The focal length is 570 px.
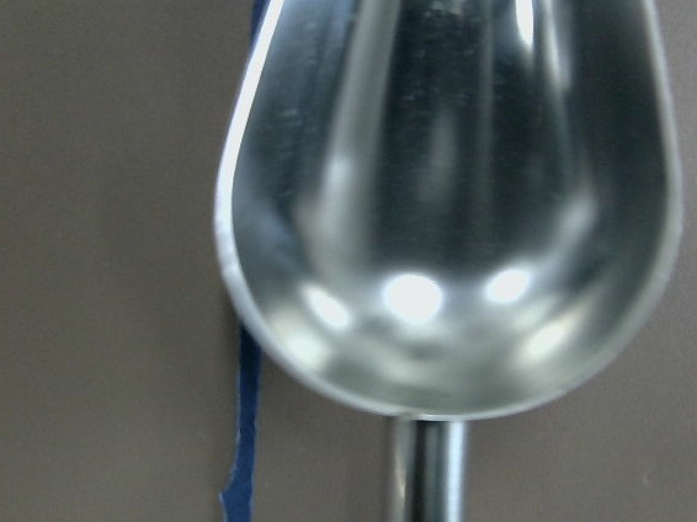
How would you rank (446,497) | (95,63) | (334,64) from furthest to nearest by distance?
1. (95,63)
2. (334,64)
3. (446,497)

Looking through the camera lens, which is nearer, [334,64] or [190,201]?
[334,64]

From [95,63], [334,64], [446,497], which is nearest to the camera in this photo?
[446,497]

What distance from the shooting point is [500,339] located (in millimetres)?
133

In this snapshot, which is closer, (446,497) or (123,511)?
(446,497)

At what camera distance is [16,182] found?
168 millimetres

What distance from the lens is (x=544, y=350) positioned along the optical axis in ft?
0.439

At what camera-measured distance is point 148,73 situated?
0.165 meters

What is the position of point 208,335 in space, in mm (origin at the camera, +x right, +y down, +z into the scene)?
(-41, 22, 170)

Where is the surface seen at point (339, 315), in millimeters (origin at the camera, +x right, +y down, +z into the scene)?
(-2, 13, 134)

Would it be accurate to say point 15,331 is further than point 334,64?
Yes

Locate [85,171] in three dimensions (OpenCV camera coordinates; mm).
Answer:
(-76, -26, 168)

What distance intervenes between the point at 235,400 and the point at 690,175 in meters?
0.150

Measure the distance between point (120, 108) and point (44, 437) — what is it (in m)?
0.100

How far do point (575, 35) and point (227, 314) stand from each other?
0.123 m

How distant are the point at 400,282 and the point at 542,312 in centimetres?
3.5

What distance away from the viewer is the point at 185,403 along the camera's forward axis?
0.561ft

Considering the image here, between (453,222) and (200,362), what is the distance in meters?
0.086

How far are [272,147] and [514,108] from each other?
0.062 m

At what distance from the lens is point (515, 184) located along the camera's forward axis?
142 mm

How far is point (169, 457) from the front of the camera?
17.2 cm

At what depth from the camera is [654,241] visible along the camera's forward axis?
0.146 m

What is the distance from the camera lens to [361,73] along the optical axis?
14.2cm
